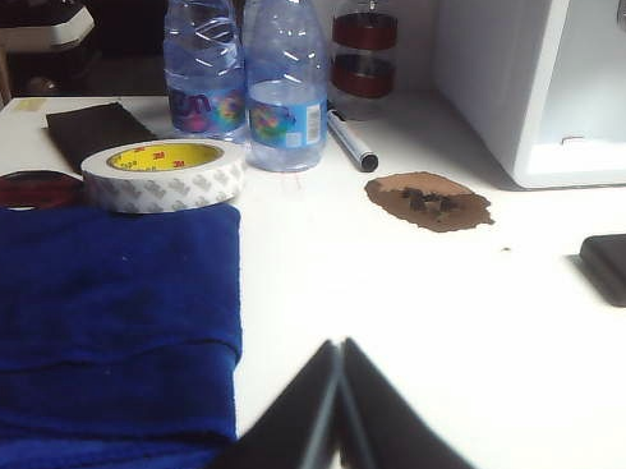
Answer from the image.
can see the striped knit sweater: Nope
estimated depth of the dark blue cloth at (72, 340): 11.5 inches
